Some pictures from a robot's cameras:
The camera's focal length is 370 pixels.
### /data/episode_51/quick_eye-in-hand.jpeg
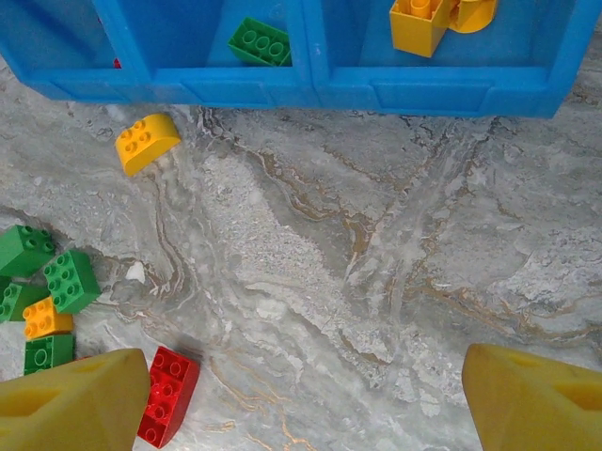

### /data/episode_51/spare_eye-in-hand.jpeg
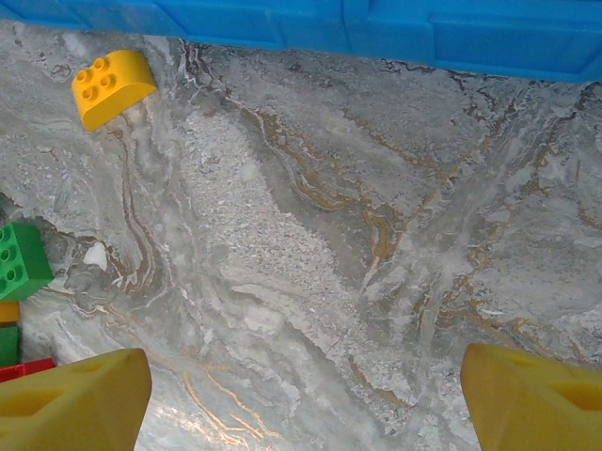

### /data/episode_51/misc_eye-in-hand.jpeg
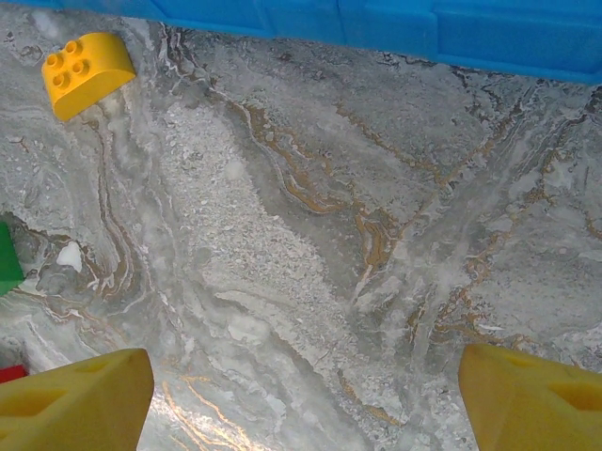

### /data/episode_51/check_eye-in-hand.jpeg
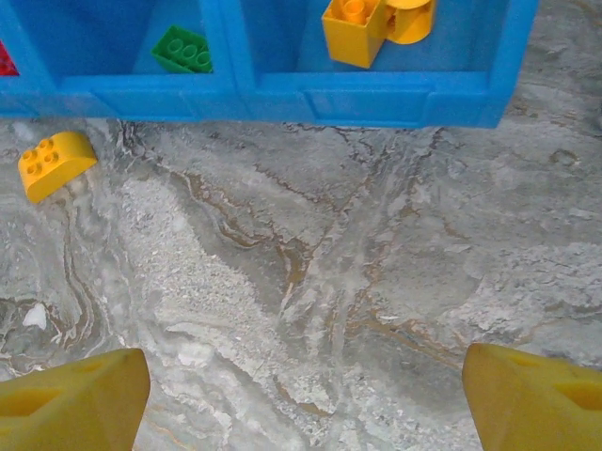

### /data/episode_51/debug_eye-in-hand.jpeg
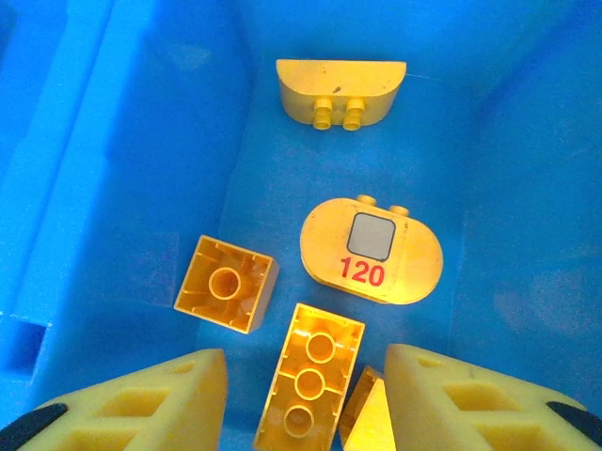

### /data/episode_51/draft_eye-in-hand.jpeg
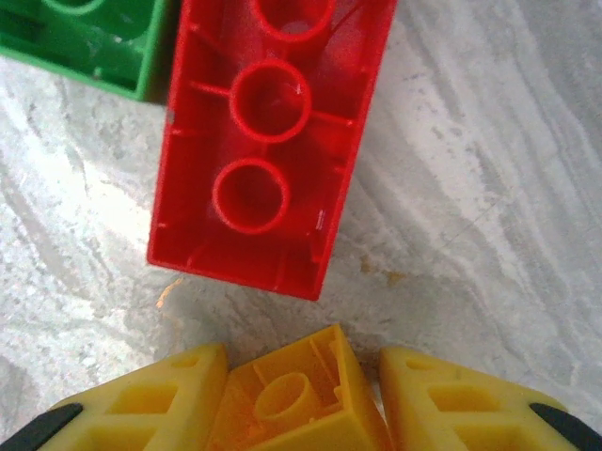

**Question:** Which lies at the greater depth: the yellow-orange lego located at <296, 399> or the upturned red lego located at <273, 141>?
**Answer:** yellow-orange lego

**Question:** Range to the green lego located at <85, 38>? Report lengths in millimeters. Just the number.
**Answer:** 75

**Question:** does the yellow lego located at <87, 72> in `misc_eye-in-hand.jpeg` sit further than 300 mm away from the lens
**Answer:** Nope

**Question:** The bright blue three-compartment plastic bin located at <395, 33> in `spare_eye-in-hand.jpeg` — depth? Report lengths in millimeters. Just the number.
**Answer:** 172

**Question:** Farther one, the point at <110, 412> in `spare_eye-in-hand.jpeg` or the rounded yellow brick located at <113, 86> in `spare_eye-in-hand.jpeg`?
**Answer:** rounded yellow brick located at <113, 86> in `spare_eye-in-hand.jpeg`

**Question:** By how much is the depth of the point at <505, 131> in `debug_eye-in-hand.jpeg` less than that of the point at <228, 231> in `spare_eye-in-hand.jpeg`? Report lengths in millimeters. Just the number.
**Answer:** 67

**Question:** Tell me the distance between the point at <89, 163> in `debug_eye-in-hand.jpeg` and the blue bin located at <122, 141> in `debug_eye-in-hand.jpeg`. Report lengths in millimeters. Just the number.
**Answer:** 12

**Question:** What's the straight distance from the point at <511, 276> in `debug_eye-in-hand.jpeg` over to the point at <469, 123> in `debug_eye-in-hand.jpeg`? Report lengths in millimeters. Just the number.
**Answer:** 97

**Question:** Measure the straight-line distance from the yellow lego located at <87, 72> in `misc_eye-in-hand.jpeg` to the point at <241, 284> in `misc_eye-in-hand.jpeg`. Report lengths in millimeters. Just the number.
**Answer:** 168

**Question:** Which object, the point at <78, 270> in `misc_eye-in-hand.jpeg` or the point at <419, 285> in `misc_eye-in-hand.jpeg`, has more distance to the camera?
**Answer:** point at <78, 270> in `misc_eye-in-hand.jpeg`

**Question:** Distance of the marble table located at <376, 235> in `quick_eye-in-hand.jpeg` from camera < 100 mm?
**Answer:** Nope

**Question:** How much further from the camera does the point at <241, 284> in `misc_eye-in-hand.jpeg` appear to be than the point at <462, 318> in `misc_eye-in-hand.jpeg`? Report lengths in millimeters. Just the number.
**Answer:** 31

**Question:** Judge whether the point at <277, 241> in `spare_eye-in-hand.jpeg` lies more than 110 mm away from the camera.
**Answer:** Yep

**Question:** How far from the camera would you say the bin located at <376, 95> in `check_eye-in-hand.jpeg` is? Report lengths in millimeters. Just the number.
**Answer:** 204

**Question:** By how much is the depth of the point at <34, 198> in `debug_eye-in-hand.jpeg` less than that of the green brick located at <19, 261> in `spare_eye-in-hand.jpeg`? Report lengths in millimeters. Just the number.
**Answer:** 166

